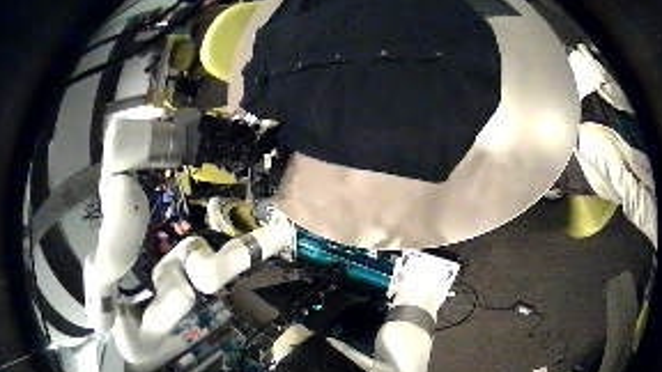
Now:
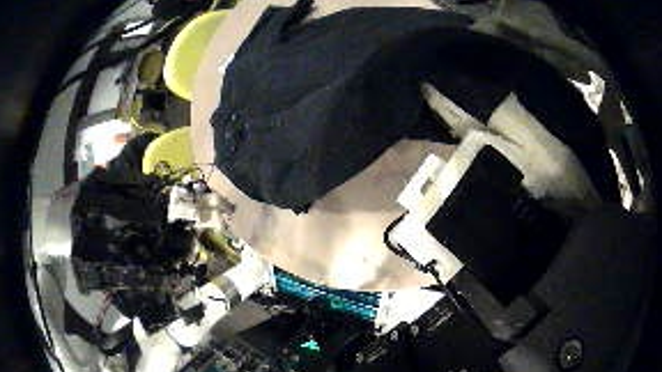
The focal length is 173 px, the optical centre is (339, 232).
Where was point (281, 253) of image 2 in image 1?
[305, 211]
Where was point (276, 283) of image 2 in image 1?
[297, 249]
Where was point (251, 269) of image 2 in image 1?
[275, 233]
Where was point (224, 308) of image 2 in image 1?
[246, 261]
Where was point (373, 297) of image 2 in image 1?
[388, 264]
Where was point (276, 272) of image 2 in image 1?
[299, 237]
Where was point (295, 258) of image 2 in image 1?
[317, 216]
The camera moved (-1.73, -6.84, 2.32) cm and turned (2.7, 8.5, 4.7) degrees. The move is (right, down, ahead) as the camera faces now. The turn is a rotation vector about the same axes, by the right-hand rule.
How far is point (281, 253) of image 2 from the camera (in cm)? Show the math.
Match in image 1: (305, 211)
Lens distortion: small
With the camera's turn undone = (305, 211) rotated by (-2.7, -8.5, -4.7) degrees = (276, 223)
Shift in y = 223 - 253 = -30 px
Pixels from centre = 223 - 232 = -9 px
Depth = (focal length * move down - pixels from centre * move ahead) / shift = (173 * (-6.84) - (-9) * 2.32) / (-30) = (-1183.32 - (-20.88)) / (-30) = -1162.44 / (-30) = 38.7 cm
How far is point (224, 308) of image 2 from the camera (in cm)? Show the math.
Match in image 1: (246, 261)
Lens distortion: too large to triangulate
Estimated depth ≈ 36.4 cm
